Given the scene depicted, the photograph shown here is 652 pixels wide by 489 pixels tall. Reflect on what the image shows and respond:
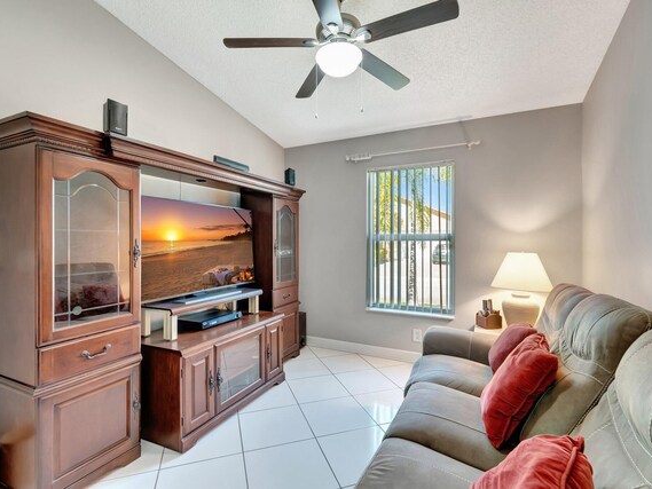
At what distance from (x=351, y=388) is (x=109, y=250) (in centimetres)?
216

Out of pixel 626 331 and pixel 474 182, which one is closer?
pixel 626 331

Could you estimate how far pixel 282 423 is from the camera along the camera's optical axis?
2.30m

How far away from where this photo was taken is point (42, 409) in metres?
1.54

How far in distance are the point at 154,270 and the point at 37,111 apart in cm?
115

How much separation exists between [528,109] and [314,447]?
129 inches

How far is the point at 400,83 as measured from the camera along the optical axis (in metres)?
1.98

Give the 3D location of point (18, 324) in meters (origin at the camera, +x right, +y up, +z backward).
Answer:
(-1.55, -0.40, -1.61)

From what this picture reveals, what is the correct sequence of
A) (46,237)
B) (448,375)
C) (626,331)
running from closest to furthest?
1. (626,331)
2. (46,237)
3. (448,375)

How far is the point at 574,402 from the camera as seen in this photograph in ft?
3.84

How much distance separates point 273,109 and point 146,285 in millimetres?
2097

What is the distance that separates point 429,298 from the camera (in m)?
3.35

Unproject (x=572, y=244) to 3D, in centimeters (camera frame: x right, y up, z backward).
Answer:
(215, 0, -275)

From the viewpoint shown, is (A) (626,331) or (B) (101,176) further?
(B) (101,176)

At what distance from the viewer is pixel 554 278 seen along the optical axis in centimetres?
282

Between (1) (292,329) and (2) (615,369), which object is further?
(1) (292,329)

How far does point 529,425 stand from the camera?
4.19 ft

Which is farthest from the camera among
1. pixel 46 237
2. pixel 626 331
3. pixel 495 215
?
pixel 495 215

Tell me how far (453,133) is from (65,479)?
3820mm

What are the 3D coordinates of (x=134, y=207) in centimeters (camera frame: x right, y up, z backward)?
(-118, 23, -196)

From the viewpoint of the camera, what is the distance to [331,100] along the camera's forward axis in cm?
299

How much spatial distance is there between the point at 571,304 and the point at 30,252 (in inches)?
108

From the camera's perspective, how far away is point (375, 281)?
11.8 feet
